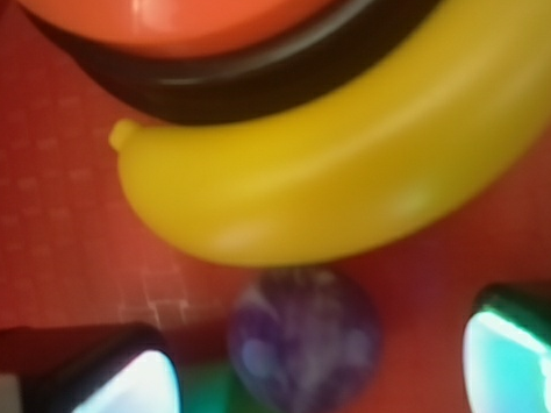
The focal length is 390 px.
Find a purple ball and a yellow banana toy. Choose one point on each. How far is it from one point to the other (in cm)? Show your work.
Purple ball: pixel (302, 340), depth ≈ 5.8 cm
Yellow banana toy: pixel (366, 146), depth ≈ 5.3 cm
Gap in the image plane ≈ 3.0 cm
Depth gap = 5.8 - 5.3 = 0.5 cm
Total distance = √(gap in the image plane² + depth gap²) = √(3.0² + 0.5²) = 3.0 cm
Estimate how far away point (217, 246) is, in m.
0.060
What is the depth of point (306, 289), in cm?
6.0
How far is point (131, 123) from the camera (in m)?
0.071
